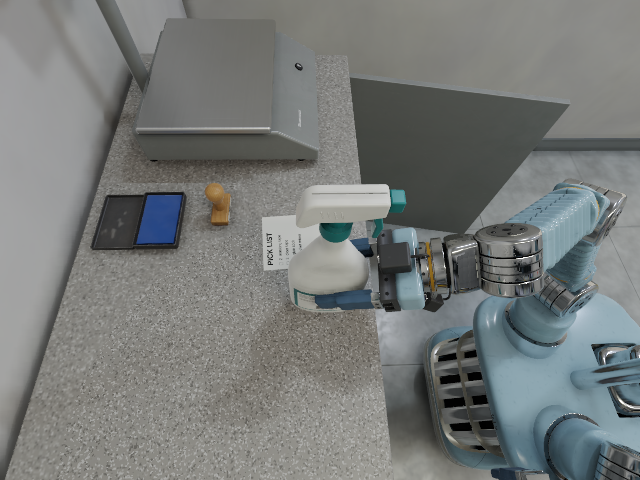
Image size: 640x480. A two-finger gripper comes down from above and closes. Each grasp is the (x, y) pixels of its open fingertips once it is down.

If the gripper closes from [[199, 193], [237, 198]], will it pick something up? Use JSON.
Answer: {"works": true}

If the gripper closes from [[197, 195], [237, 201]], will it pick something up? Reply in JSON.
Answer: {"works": true}

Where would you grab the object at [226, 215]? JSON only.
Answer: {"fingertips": [[202, 198], [232, 198]]}

